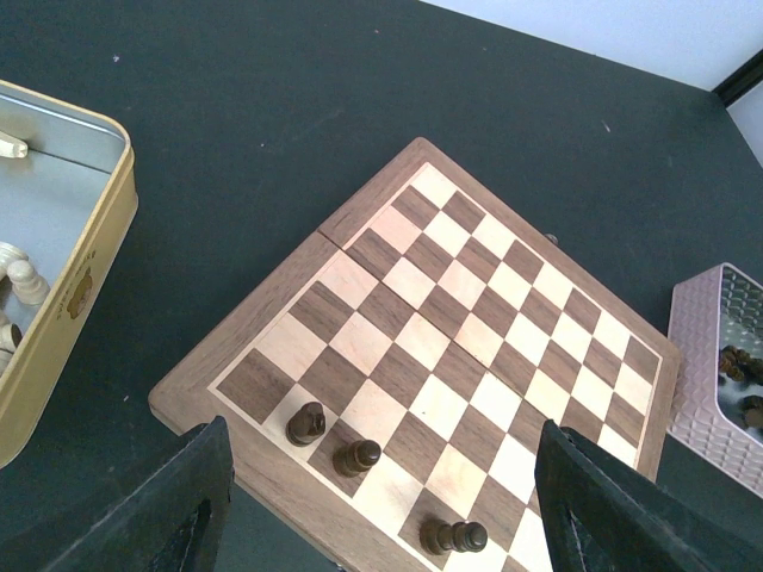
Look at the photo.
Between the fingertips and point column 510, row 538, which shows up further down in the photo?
Point column 510, row 538.

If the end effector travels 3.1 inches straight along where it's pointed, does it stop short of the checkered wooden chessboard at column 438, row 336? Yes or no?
Yes.

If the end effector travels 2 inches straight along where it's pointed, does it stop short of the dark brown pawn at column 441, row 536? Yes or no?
Yes.

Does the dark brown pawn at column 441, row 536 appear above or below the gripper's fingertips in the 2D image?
Below.

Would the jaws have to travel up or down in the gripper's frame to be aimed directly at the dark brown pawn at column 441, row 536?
Down.

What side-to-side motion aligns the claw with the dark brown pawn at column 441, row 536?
Right by 1.1 inches.

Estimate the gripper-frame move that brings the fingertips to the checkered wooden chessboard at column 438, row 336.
Right by 1.3 inches, down by 3.5 inches, forward by 7.5 inches.

